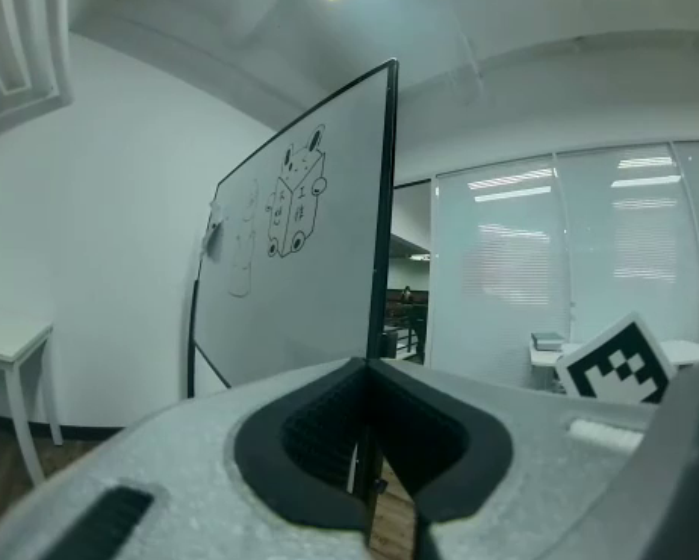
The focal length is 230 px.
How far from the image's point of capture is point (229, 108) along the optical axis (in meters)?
1.433

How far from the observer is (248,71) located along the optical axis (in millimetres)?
1550

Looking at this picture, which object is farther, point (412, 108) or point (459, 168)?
point (412, 108)

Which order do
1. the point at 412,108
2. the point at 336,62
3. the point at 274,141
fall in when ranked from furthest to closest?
the point at 412,108 > the point at 336,62 > the point at 274,141

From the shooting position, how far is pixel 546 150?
4.391 feet

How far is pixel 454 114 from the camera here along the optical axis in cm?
188.8

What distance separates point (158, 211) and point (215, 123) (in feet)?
2.648

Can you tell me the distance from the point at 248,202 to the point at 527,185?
6.781 feet

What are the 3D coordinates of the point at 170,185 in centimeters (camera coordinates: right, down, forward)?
(-122.1, -59.6, 124.6)

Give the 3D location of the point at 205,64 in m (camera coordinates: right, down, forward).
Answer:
(-1.279, -1.767, 1.254)

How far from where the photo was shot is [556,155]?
130.9 centimetres

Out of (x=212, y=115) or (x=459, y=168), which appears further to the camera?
(x=459, y=168)

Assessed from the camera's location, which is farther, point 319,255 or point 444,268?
point 444,268

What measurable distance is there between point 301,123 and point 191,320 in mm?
1179

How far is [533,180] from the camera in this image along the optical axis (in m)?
1.464

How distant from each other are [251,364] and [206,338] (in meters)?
0.515

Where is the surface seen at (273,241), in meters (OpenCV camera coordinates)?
(-0.208, -0.102, 0.601)

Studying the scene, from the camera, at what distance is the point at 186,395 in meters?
1.419

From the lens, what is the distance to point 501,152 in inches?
63.45

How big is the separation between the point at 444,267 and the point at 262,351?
1.788m

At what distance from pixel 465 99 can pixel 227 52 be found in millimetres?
2442

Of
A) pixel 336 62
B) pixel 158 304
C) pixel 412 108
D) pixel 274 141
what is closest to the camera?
pixel 274 141

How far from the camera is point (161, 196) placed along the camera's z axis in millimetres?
1213
